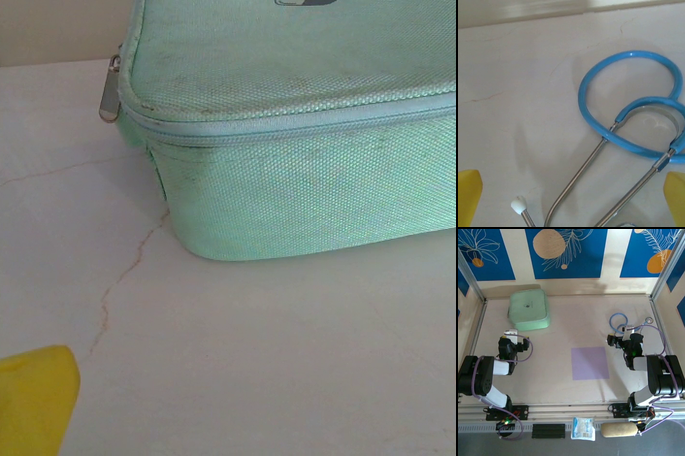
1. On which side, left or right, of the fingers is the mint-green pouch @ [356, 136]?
right
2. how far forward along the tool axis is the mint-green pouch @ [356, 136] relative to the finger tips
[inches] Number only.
3.3
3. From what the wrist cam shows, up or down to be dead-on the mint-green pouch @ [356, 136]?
up
